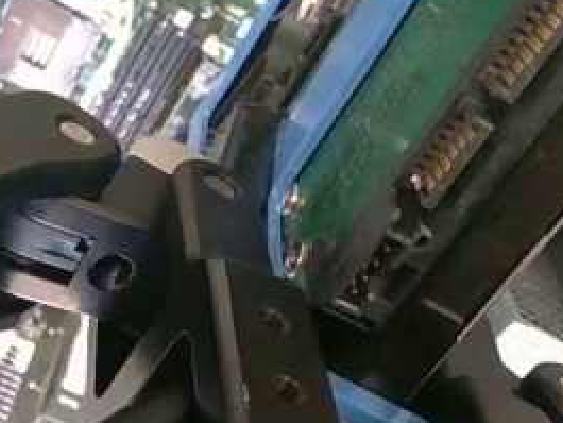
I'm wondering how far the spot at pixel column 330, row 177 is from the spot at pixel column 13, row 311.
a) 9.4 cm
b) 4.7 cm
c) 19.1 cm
b) 4.7 cm
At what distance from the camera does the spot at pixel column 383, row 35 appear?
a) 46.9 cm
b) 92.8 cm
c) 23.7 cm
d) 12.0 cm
d) 12.0 cm
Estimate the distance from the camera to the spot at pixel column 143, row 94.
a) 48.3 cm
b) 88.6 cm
a) 48.3 cm
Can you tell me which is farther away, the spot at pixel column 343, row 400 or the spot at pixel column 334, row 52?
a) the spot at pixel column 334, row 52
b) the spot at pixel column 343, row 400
a) the spot at pixel column 334, row 52
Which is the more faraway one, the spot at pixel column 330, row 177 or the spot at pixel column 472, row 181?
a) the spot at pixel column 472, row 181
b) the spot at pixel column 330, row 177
b) the spot at pixel column 330, row 177
